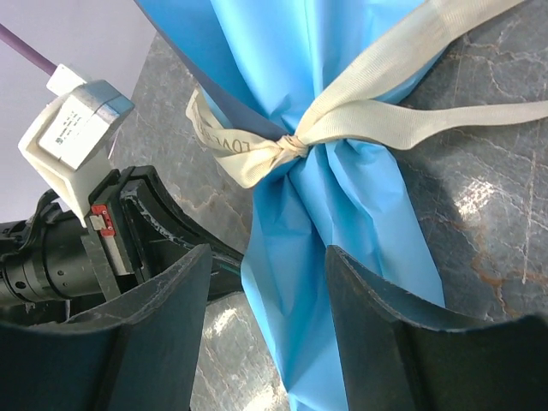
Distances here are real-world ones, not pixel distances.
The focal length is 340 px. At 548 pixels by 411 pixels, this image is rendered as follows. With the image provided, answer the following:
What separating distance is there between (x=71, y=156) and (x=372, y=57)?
0.160m

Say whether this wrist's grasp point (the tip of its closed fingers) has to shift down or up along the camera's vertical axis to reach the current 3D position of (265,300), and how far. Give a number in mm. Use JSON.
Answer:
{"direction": "down", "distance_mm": 27}

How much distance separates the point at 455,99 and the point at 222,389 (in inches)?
11.35

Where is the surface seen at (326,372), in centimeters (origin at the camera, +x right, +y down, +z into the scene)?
(2.6, 8.0, 15.9)

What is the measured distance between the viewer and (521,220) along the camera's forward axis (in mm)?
153

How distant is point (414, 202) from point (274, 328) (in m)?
0.104

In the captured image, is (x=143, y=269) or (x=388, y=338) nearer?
(x=388, y=338)

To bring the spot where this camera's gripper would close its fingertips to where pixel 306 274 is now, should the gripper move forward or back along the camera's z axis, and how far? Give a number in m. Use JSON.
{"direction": "forward", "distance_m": 0.036}

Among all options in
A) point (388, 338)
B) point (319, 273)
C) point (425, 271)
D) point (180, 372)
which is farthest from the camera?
point (319, 273)

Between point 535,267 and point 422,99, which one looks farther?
point 422,99

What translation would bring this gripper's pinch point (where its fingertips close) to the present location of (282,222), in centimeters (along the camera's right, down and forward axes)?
(0.8, -1.1, 5.1)

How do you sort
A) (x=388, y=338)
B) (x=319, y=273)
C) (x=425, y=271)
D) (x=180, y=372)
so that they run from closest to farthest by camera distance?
(x=388, y=338) < (x=180, y=372) < (x=425, y=271) < (x=319, y=273)

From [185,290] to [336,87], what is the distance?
0.125 m

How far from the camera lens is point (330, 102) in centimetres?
17.3

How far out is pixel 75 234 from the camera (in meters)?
0.205

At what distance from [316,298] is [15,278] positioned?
0.182m

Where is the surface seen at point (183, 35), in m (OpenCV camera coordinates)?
(-0.057, -0.110, 0.213)

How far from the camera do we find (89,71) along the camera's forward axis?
0.518 meters

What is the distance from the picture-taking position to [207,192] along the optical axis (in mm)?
337

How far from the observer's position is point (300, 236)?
0.194 metres

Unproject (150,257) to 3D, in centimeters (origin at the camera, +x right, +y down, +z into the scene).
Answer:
(-7.9, 3.3, 21.5)

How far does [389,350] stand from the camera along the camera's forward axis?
71 millimetres

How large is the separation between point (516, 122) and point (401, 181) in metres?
0.059

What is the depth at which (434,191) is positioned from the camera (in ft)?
0.595

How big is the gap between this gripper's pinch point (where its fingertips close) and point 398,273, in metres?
0.057

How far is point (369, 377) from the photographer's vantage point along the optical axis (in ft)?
0.282

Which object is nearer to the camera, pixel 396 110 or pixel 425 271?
pixel 425 271
